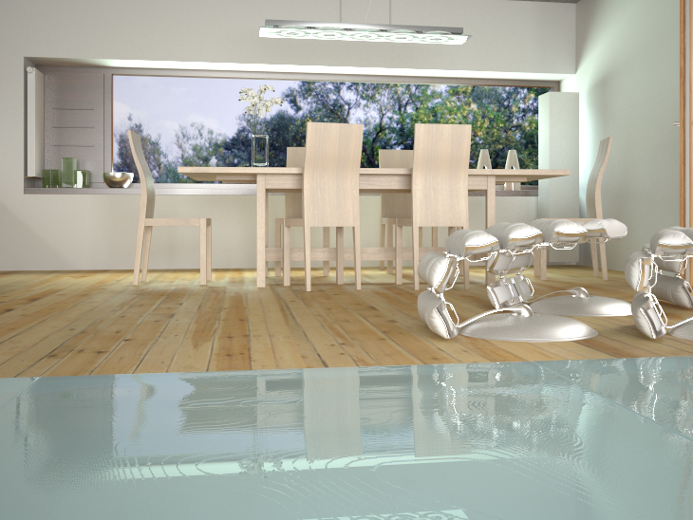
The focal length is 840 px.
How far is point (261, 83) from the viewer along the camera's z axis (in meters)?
7.77

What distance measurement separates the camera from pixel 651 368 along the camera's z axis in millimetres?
2446

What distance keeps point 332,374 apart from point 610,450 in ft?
3.19

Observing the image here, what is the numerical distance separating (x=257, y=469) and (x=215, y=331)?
1.84 metres

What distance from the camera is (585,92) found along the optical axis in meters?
7.49

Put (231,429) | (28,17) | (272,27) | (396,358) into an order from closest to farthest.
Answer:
(231,429) → (396,358) → (272,27) → (28,17)

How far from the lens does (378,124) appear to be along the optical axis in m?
7.92

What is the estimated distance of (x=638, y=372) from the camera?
2390 millimetres

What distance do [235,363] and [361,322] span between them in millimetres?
1073

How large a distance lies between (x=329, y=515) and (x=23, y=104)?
21.7 ft

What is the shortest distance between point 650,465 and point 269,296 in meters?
3.41

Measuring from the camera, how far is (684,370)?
2411 millimetres

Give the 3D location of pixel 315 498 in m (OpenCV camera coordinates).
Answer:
(-0.05, 0.38, 1.35)

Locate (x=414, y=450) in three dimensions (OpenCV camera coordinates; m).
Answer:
(0.13, 0.36, 1.62)

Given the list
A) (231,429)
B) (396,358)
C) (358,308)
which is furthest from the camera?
(358,308)

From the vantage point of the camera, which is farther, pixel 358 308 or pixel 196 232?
pixel 196 232

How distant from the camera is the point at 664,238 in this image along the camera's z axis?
2.93 m

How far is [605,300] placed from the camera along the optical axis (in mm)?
3890

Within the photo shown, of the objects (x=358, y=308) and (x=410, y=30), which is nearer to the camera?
(x=358, y=308)

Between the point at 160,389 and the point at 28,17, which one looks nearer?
the point at 160,389

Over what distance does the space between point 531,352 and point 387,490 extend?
1473mm

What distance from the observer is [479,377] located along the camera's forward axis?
2343 millimetres

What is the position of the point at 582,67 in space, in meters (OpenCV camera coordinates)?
(2.16, -1.76, 7.55)
